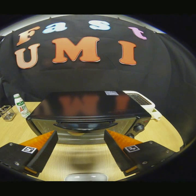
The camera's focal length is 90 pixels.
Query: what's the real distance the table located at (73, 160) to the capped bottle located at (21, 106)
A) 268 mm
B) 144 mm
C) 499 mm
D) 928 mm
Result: C)
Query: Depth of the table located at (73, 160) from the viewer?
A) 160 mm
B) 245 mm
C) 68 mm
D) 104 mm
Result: B)
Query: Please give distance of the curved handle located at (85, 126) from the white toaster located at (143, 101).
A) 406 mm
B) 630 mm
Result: A)
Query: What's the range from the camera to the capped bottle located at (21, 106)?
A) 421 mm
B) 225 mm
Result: A)
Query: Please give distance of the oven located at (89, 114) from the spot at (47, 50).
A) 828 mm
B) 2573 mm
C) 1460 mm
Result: A)
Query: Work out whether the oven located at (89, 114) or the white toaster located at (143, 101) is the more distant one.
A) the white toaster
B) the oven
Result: A)
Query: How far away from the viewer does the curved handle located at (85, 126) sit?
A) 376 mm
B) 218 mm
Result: B)
